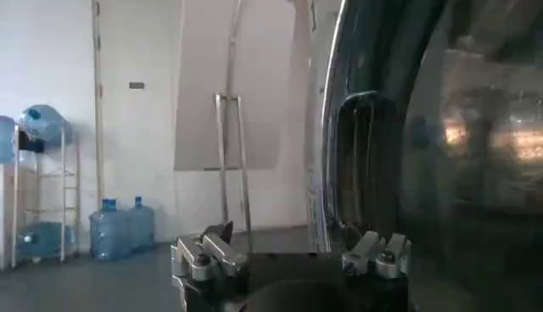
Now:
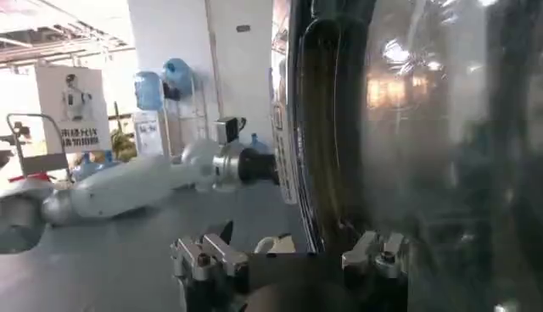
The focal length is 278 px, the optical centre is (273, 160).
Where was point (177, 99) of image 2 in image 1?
[39, 152]
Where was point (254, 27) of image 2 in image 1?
[151, 86]
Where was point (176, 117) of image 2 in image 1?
[35, 173]
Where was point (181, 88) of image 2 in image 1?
[47, 139]
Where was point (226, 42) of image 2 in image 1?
[116, 97]
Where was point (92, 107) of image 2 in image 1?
out of view
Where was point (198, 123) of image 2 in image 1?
[66, 182]
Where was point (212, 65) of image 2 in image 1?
[95, 118]
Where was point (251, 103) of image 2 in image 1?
[138, 162]
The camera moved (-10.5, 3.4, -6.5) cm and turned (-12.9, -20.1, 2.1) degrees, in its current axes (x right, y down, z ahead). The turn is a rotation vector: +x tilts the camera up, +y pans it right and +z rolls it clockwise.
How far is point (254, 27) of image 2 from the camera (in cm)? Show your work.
Match in image 1: (151, 86)
Lens distortion: small
With the camera's turn undone = (151, 86) rotated by (12.9, 20.1, -2.1) degrees = (247, 26)
Shift in x = 247 − 254 = -7 px, too small to triangulate
Estimated depth ≈ 306.6 cm
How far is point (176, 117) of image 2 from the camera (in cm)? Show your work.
Match in image 1: (35, 173)
Lens distortion: small
With the camera's turn undone = (35, 173) rotated by (12.9, 20.1, -2.1) degrees = (167, 118)
Shift in x = 167 − 176 = -9 px, too small to triangulate
Estimated depth ≈ 319.0 cm
